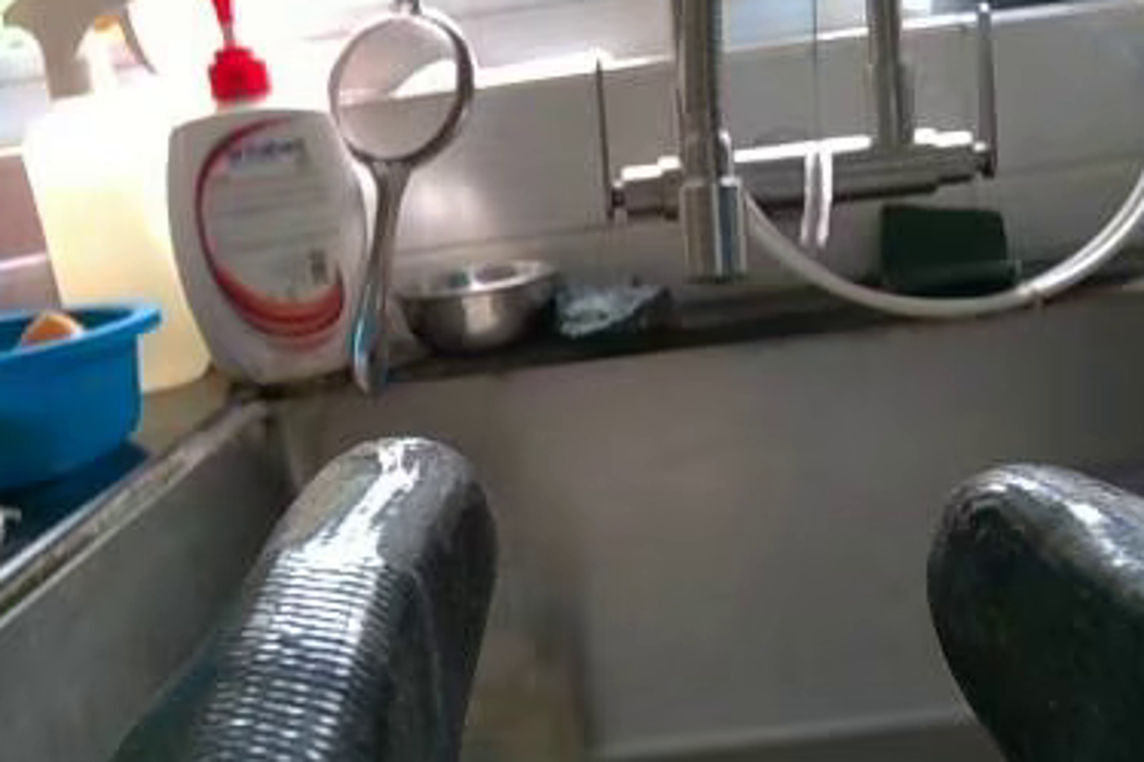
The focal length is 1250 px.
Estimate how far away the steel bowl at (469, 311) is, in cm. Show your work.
Actual size ≈ 7.0 cm
Opposite edges: (411, 326), (554, 290)
Size in pixels = √((554 - 411)² + (326 - 290)²) = 147 px
Distance from the camera = focal length · actual size / size in pixels = 1250 · 7.0 / 147 = 59.5 cm
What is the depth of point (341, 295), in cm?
58.8
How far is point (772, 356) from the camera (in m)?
0.586
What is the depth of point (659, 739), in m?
0.631
